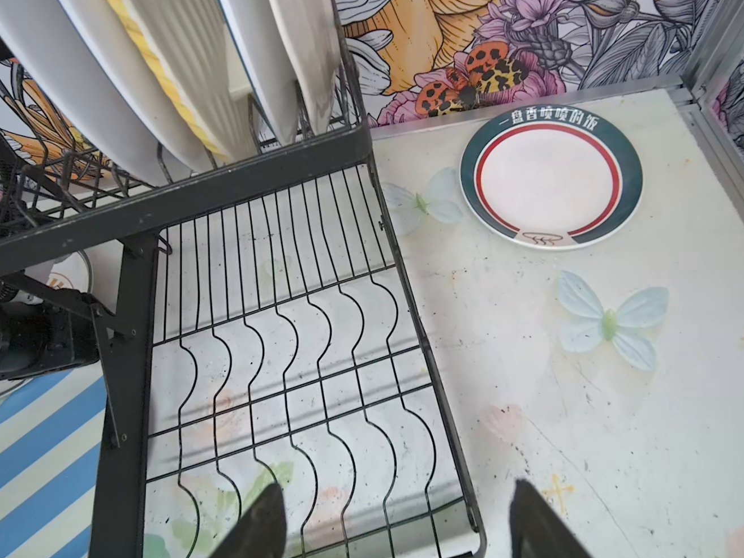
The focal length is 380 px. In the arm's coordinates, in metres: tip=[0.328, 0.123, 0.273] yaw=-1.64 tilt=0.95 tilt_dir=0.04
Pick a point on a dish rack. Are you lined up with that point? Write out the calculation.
Dish rack: pixel (269, 368)
Where the gripper would land if it went straight down: (438, 496)
Offset right in the image ≈ -0.166 m
Offset up in the image ≈ 0.110 m
Image right, in the arm's axes = (cos(yaw), sin(yaw)) = (cos(-1.64), sin(-1.64)) = (-0.069, -0.998)
Image up, in the arm's axes = (-sin(yaw), cos(yaw)) = (0.998, -0.069)
Move = offset right · image right + offset up · image up = -0.166 · (-0.069, -0.998) + 0.110 · (0.998, -0.069) = (0.121, 0.158) m
Target = tip + move = (0.328, 0.123) + (0.121, 0.158) = (0.449, 0.281) m
Distance to move = √(0.121² + 0.158²) = 0.199 m
Lined up (within 0.02 m)? 0.199 ≥ 0.02, so no
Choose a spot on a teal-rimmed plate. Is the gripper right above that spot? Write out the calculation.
Teal-rimmed plate: pixel (549, 162)
Where the gripper would land if it went straight down: (438, 496)
Offset right in the image ≈ 0.151 m
Offset up in the image ≈ 0.332 m
Image right, in the arm's axes = (cos(yaw), sin(yaw)) = (cos(-1.64), sin(-1.64)) = (-0.069, -0.998)
Image up, in the arm's axes = (-sin(yaw), cos(yaw)) = (0.998, -0.069)
Move = offset right · image right + offset up · image up = 0.151 · (-0.069, -0.998) + 0.332 · (0.998, -0.069) = (0.321, -0.174) m
Target = tip + move = (0.328, 0.123) + (0.321, -0.174) = (0.649, -0.051) m
Distance to move = √(0.321² + (-0.174)²) = 0.365 m
Lined up (within 0.02 m)? 0.365 ≥ 0.02, so no
